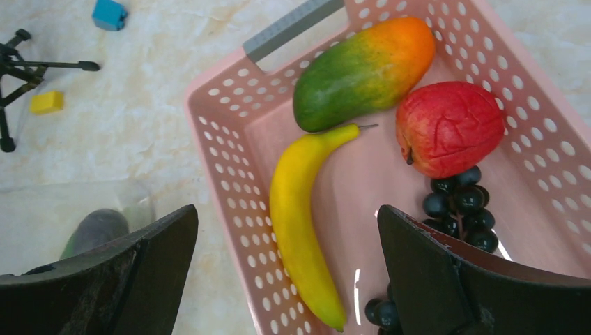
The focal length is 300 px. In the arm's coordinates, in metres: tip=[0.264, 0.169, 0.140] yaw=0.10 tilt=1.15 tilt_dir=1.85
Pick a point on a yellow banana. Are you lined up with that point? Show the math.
Yellow banana: pixel (304, 156)
Going straight down, the gripper lands at: (342, 225)
Offset right in the image ≈ -0.022 m
Offset up in the image ≈ 0.054 m
Image right, in the arm's axes = (cos(yaw), sin(yaw)) = (cos(0.10), sin(0.10)) = (0.995, 0.100)
Image up, in the arm's axes = (-sin(yaw), cos(yaw)) = (-0.100, 0.995)
Move = offset right × image right + offset up × image up = -0.022 × (0.995, 0.100) + 0.054 × (-0.100, 0.995) = (-0.027, 0.052) m
Target = tip + move = (0.264, 0.169) + (-0.027, 0.052) = (0.237, 0.221) m
Length of the move = √((-0.027)² + 0.052²) = 0.059 m
Lined up (within 0.02 m)? 0.059 ≥ 0.02, so no
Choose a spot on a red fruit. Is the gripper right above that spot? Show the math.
Red fruit: pixel (450, 127)
Going straight down, the gripper lands at: (342, 225)
Offset right in the image ≈ 0.084 m
Offset up in the image ≈ 0.054 m
Image right, in the arm's axes = (cos(yaw), sin(yaw)) = (cos(0.10), sin(0.10)) = (0.995, 0.100)
Image up, in the arm's axes = (-sin(yaw), cos(yaw)) = (-0.100, 0.995)
Move = offset right × image right + offset up × image up = 0.084 × (0.995, 0.100) + 0.054 × (-0.100, 0.995) = (0.078, 0.062) m
Target = tip + move = (0.264, 0.169) + (0.078, 0.062) = (0.342, 0.231) m
Length of the move = √(0.078² + 0.062²) = 0.100 m
Lined up (within 0.02 m)? 0.100 ≥ 0.02, so no
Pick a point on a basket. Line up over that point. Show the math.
Basket: pixel (536, 170)
Going straight down, the gripper lands at: (342, 225)
Offset right in the image ≈ 0.136 m
Offset up in the image ≈ 0.031 m
Image right, in the arm's axes = (cos(yaw), sin(yaw)) = (cos(0.10), sin(0.10)) = (0.995, 0.100)
Image up, in the arm's axes = (-sin(yaw), cos(yaw)) = (-0.100, 0.995)
Move = offset right × image right + offset up × image up = 0.136 × (0.995, 0.100) + 0.031 × (-0.100, 0.995) = (0.132, 0.044) m
Target = tip + move = (0.264, 0.169) + (0.132, 0.044) = (0.396, 0.213) m
Length of the move = √(0.132² + 0.044²) = 0.139 m
Lined up already (within 0.02 m)? 0.139 ≥ 0.02, so no
